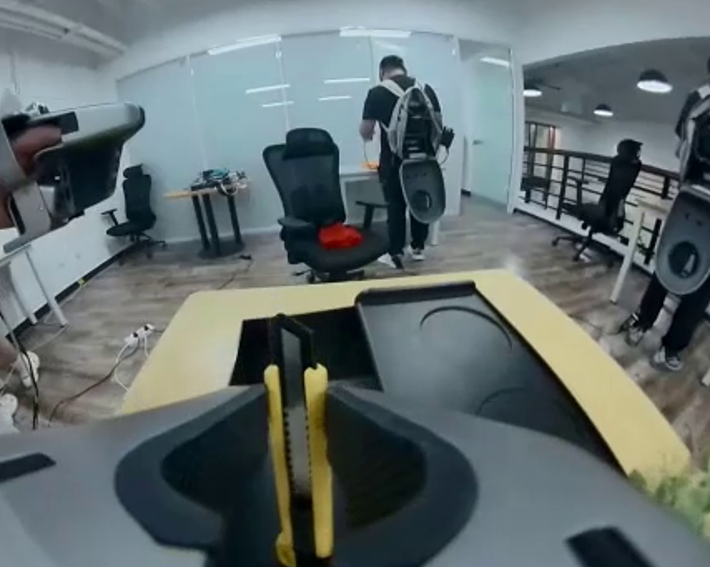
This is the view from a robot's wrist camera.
Checking: how far is the point at <140, 78> from my camera right now, in m?

1.74

Let me know the depth of the point at <223, 153>. In m, please.

2.42

Could you estimate how far the point at <463, 341> is from the camera, in m?

0.21

Checking: how far is the point at <87, 260> from my camera right now, in m?

1.82

Along the viewing direction, how far away is the point at <496, 215>, in m?

3.23

Say the depth of the point at <423, 80>. In m, please.

2.40

distance from camera to the point at <240, 145>, in m?

2.42

Measure the point at <223, 153> to the point at <240, 145>, straight line. In m, please.

0.23

